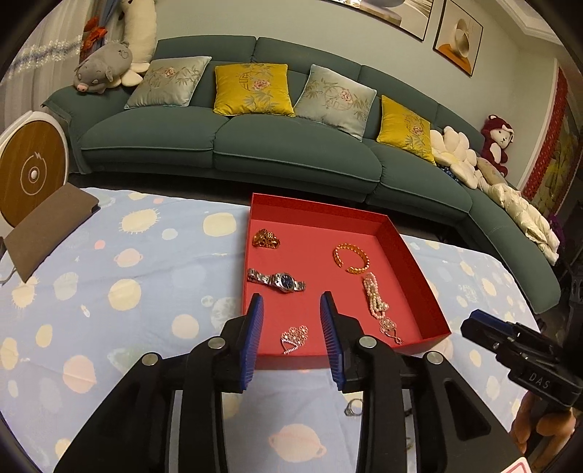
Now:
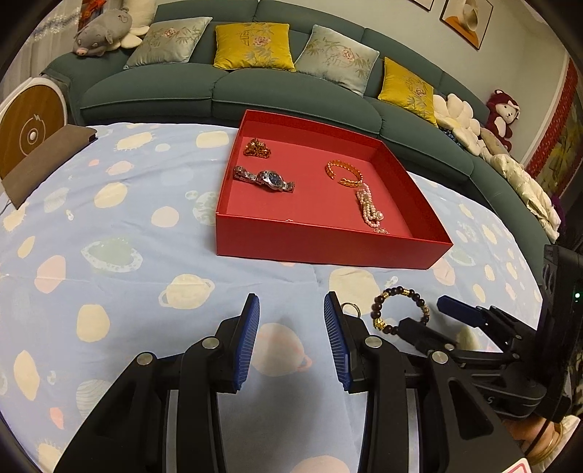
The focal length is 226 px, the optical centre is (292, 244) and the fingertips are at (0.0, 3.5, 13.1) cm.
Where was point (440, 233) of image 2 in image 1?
[440, 322]
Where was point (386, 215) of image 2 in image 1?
[391, 302]
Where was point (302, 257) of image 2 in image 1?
[316, 366]
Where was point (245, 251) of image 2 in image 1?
[265, 367]
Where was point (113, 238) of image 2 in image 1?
[137, 347]
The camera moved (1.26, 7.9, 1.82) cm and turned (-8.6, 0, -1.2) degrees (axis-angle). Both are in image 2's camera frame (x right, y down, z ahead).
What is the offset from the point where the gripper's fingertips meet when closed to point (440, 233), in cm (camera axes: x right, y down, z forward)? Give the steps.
Same point in image 1: (440, 322)
Lens distortion: too large to triangulate
Depth ≈ 22.3 cm
Right of the camera ≈ 17.3 cm
Down from the camera ≈ -1.3 cm
From the fingertips = (right, down, depth) - fingertips = (17.3, -1.3, 22.3) - (0.0, 3.5, 13.1) = (17.3, -4.8, 9.2) cm
If I closed now, would that point be between the fingertips? no
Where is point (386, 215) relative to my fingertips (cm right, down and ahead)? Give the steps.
Same point in image 1: (391, 302)
Lens distortion: too large to triangulate
Depth ≈ 28.5 cm
Right of the camera ≈ 12.7 cm
Down from the camera ≈ -3.9 cm
From the fingertips = (right, down, depth) - fingertips = (12.7, -3.9, 28.5) - (0.0, 3.5, 13.1) = (12.7, -7.4, 15.4) cm
If I closed now, would that point be between the fingertips? no
